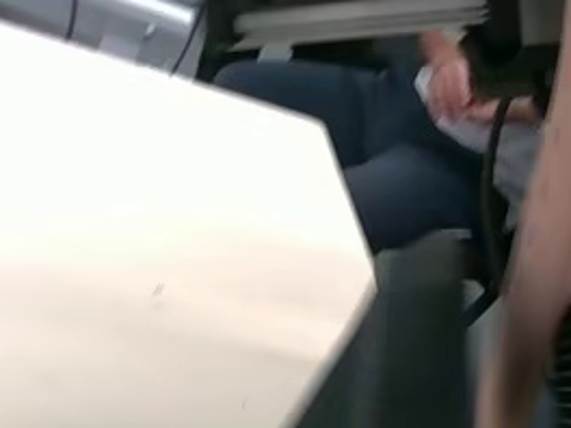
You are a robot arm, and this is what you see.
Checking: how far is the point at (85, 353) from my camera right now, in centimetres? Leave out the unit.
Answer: 35.6
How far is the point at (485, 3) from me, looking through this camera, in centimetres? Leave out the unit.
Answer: 14.6
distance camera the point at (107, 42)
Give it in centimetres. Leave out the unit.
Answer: 85.3
